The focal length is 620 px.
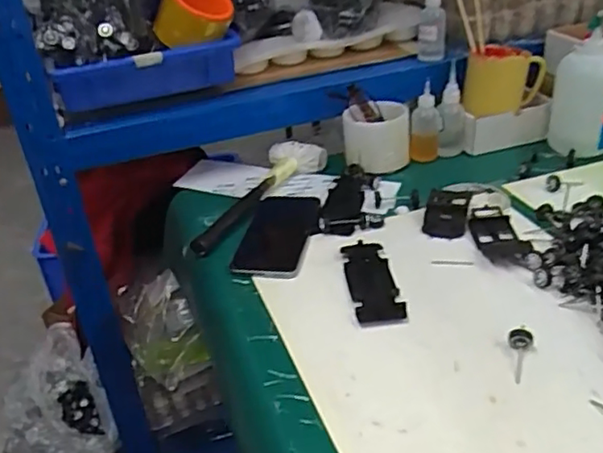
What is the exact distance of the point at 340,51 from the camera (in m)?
0.931

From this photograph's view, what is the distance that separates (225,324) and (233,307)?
0.019 metres

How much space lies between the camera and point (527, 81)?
870 mm

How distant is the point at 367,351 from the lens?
0.550m

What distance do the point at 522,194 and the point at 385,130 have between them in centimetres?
19.1

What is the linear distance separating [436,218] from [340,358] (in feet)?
0.785

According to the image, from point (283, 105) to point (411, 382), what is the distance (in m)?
0.454

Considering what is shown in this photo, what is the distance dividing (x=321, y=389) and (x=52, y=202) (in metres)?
0.483

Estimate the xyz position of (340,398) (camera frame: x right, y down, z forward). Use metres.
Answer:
(0.031, 0.140, 0.504)

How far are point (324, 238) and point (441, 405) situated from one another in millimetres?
263

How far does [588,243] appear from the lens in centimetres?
62.7

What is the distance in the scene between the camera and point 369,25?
948 mm

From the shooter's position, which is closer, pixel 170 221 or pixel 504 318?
pixel 504 318

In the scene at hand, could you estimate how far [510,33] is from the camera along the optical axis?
0.947 meters

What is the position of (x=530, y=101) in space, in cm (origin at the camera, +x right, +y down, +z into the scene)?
(32.5, -17.8, 88.7)

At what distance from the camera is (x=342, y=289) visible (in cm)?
62.3

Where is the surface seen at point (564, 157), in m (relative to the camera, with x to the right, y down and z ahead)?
(0.354, -0.093, 0.841)

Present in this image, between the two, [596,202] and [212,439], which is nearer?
[596,202]

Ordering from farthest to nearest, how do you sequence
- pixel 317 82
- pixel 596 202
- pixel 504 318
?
pixel 317 82 → pixel 596 202 → pixel 504 318

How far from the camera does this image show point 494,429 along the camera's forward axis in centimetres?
46.7

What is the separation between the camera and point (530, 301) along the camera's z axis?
59.1cm

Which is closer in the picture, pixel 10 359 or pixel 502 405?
pixel 502 405

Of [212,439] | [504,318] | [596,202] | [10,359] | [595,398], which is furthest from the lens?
[10,359]
